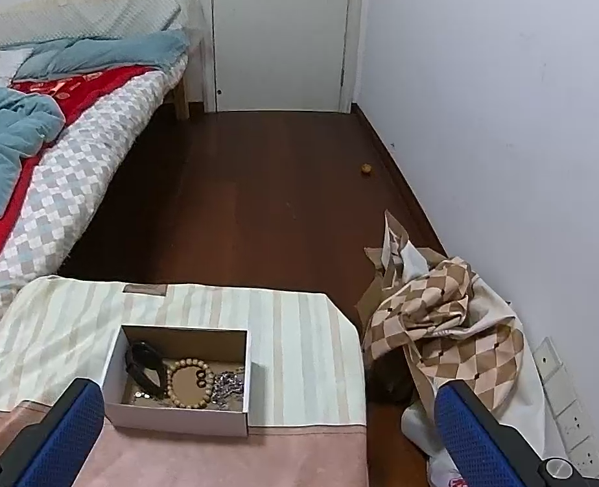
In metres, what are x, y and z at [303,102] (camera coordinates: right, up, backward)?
(0.036, 0.896, -2.440)

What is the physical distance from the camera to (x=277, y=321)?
59.3cm

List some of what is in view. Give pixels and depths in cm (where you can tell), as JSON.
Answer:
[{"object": "wooden bead bracelet", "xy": [188, 382]}, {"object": "black hair clip", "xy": [146, 363], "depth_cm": 50.2}, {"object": "open cardboard box", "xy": [177, 421], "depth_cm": 41.7}, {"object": "silver chain", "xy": [231, 386]}]

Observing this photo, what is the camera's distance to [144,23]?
1839 mm

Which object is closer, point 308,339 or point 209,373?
point 209,373

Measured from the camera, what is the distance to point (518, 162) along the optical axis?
0.885 metres

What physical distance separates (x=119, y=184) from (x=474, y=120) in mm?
1488

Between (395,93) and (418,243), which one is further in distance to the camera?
(395,93)

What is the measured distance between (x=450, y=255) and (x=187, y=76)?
182.9 centimetres

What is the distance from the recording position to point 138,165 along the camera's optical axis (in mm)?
1834

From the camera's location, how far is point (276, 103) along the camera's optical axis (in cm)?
242.9

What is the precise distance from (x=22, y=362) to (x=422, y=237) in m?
1.371

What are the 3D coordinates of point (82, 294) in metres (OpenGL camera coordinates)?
(-0.365, -0.083, -0.601)

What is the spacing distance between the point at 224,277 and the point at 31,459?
1.240m

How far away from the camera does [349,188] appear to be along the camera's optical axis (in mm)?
1773

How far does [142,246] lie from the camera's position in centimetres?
137.2

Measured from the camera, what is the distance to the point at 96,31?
5.982 feet
